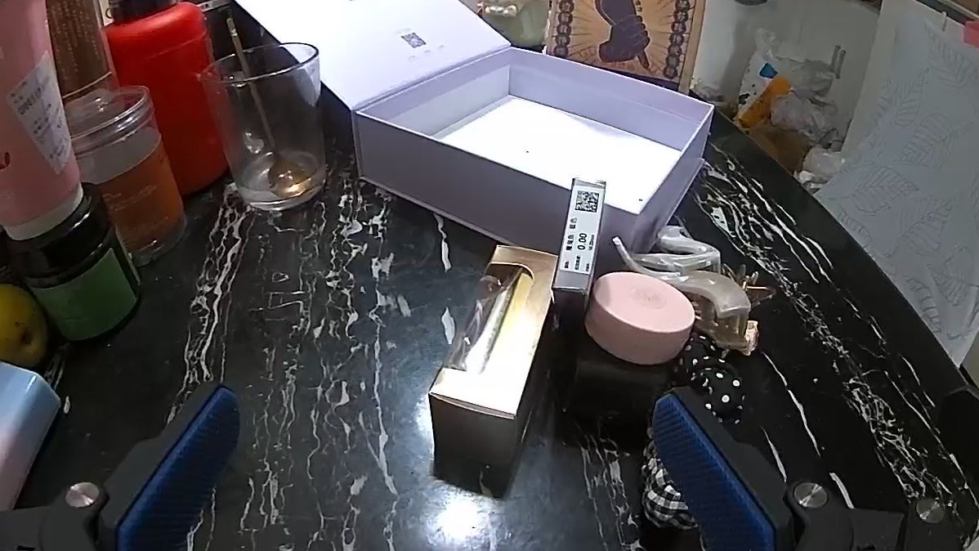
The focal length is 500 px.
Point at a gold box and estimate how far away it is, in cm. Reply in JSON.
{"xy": [491, 357], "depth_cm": 20.4}
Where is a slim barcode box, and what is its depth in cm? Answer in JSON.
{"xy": [583, 236], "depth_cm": 19.6}
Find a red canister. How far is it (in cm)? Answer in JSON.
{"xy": [161, 90], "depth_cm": 32.1}
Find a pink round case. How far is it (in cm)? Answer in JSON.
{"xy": [641, 317], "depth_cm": 19.9}
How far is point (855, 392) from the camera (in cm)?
21.5
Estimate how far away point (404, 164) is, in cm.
35.7
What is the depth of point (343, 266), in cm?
31.5
